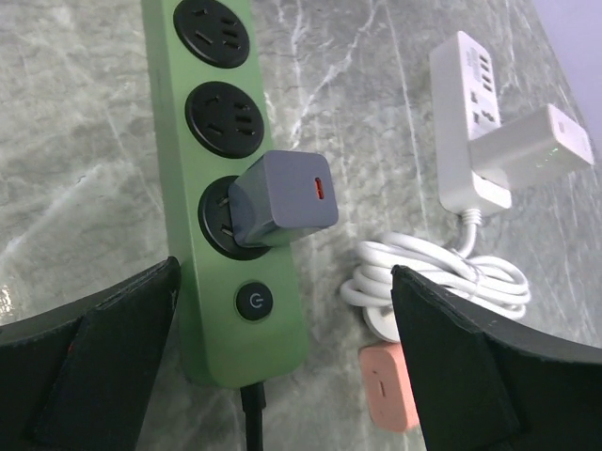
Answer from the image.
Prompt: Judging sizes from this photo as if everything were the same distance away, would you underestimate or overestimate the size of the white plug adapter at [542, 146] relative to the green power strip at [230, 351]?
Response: underestimate

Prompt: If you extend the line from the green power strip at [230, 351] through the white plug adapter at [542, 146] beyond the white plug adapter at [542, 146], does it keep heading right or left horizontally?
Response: right

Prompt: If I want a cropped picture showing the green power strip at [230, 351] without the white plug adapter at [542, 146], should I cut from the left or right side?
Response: right

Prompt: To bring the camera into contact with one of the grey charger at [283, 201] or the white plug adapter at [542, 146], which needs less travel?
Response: the grey charger

